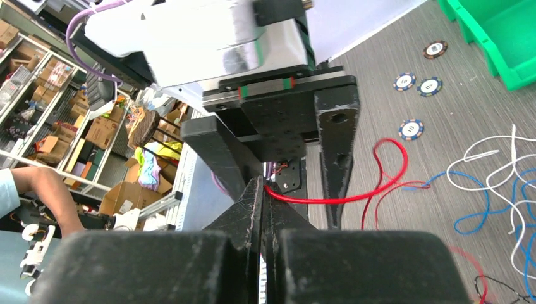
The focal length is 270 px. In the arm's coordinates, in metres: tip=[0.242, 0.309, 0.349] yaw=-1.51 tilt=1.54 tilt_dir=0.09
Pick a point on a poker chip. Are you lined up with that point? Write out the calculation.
Poker chip: at (412, 126)
Going straight down, the gripper lands at: (431, 284)
Error right in the image ≈ 0.051 m (as if seen from straight overhead; perspective puts the point's pixel left of the landing spot)
Error up in the image ≈ 0.241 m
Image right, in the arm's axes = (cos(yaw), sin(yaw)) = (cos(-1.51), sin(-1.51)) = (0.061, -0.998)
Image up, in the arm's axes = (-sin(yaw), cos(yaw)) = (0.998, 0.061)
Move = error right × image right + error up × image up = 0.051 × (0.061, -0.998) + 0.241 × (0.998, 0.061) = (0.244, -0.036) m
Target = tip + move = (0.242, 0.309) + (0.244, -0.036) = (0.486, 0.273) m
Distance to move = √(0.244² + (-0.036)²) = 0.247 m
Lined up (within 0.02 m)? 0.247 ≥ 0.02, so no
